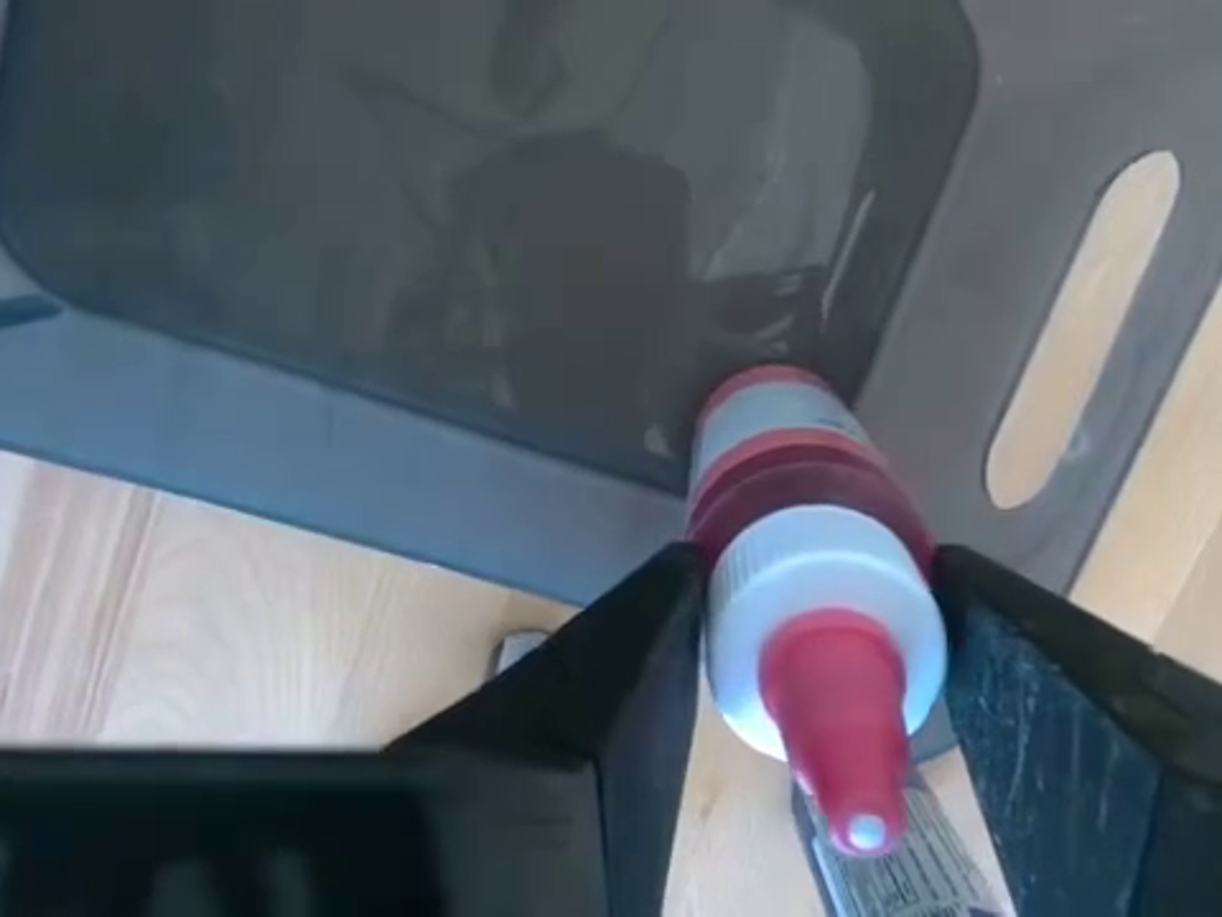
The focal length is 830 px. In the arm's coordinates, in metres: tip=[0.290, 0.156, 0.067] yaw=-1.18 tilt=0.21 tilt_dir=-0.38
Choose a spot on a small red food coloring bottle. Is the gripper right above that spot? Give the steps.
Small red food coloring bottle: at (790, 485)
Spot straight below the gripper: (807, 600)
Offset right in the picture ≈ -0.002 m
Offset up in the picture ≈ 0.015 m
Picture right, in the arm's axes = (cos(yaw), sin(yaw)) = (cos(-1.18), sin(-1.18)) = (0.381, -0.925)
Picture up, in the arm's axes = (-sin(yaw), cos(yaw)) = (0.925, 0.381)
Move = offset right * picture right + offset up * picture up = -0.002 * (0.381, -0.925) + 0.015 * (0.925, 0.381) = (0.013, 0.008) m
New position = tip + move = (0.290, 0.156) + (0.013, 0.008) = (0.303, 0.164) m
Distance to move = sqrt(0.013^2 + 0.008^2) = 0.015 m
Lined up (within 0.02 m)? 0.015 < 0.02, so yes
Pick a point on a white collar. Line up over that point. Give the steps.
White collar: at (808, 592)
Spot straight below the gripper: (807, 600)
Offset right in the picture ≈ -0.004 m
Offset up in the picture ≈ 0.007 m
Picture right, in the arm's axes = (cos(yaw), sin(yaw)) = (cos(-1.18), sin(-1.18)) = (0.381, -0.925)
Picture up, in the arm's axes = (-sin(yaw), cos(yaw)) = (0.925, 0.381)
Move = offset right * picture right + offset up * picture up = -0.004 * (0.381, -0.925) + 0.007 * (0.925, 0.381) = (0.005, 0.006) m
New position = tip + move = (0.290, 0.156) + (0.005, 0.006) = (0.295, 0.162) m
Distance to move = sqrt(0.005^2 + 0.006^2) = 0.008 m
Lined up to begin with (within 0.02 m)? 0.008 < 0.02, so yes
